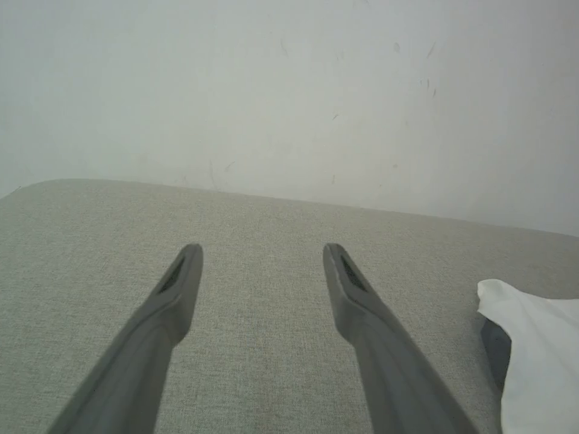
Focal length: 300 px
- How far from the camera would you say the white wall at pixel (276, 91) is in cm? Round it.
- 56 cm
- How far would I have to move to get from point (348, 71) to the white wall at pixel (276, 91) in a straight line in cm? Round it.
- 14 cm
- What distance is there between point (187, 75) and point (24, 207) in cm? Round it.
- 34 cm
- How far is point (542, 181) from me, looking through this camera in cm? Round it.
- 70 cm
